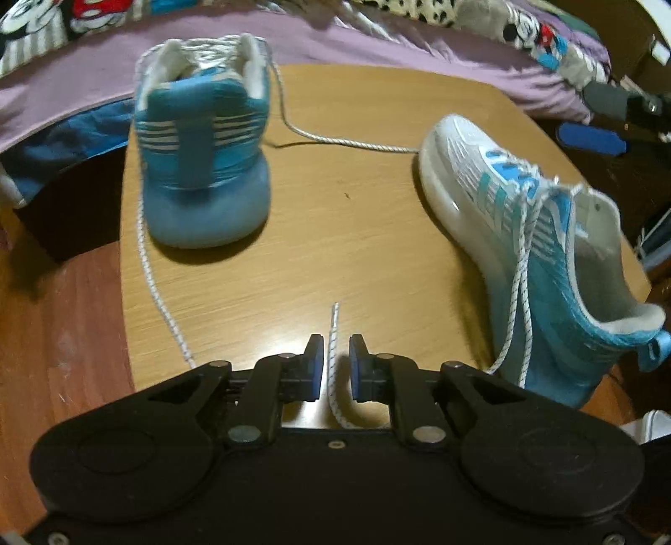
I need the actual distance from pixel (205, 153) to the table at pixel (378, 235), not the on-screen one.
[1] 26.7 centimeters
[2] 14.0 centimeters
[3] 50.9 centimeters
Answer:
2
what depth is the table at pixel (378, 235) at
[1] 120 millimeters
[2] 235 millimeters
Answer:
2
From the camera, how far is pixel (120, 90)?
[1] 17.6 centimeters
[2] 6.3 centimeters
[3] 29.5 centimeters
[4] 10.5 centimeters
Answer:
3
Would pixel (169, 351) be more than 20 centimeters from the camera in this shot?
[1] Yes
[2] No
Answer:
2
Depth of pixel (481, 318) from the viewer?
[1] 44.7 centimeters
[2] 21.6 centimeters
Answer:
2
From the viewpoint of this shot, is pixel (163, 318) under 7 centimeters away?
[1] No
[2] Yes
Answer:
1
